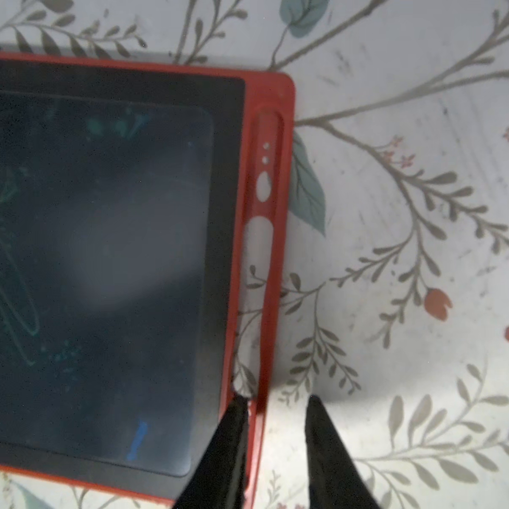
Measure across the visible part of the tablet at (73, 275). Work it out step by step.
True span ~ 14.2 cm
Edges: (59, 477), (90, 60)
Span in pixels = sqrt((90 - 59)**2 + (477 - 60)**2) = 418 px
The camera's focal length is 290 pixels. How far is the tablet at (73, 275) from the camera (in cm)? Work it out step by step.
Distance = focal length * true span / span in pixels = 290 * 14.2 / 418 = 9.9 cm
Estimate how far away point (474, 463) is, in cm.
9.8
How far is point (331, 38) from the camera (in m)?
0.09
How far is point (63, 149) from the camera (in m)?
0.10
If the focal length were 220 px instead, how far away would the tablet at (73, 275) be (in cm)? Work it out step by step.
Distance = focal length * true span / span in pixels = 220 * 14.2 / 418 = 7.5 cm
